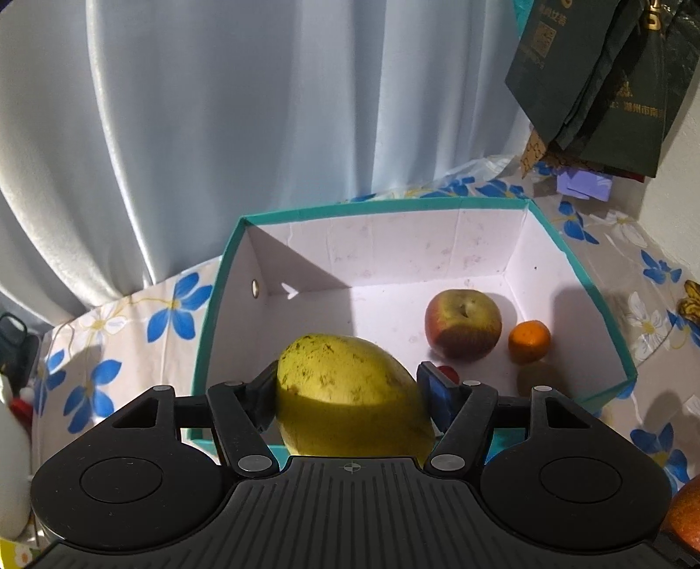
Q1. Determine whether the spot at pixel (430, 116) or the spot at pixel (88, 364) is closer to the camera.
[1] the spot at pixel (88, 364)
[2] the spot at pixel (430, 116)
A1. 1

Q2. quick q: the spot at pixel (614, 355) under 9.2 cm from the cam?
[1] No
[2] Yes
A2. 1

Q3. the depth at the spot at pixel (127, 347)?
[1] 46.8 cm
[2] 32.2 cm
A3. 2

Q4. Compute the depth of the spot at pixel (313, 270) in camera coordinates.
[1] 34.0 cm
[2] 16.9 cm
[3] 24.0 cm
[4] 11.9 cm
A4. 1

Q5. What's the distance from my viewpoint to the spot at pixel (583, 126)?
[1] 28.6 cm
[2] 60.3 cm
A5. 1

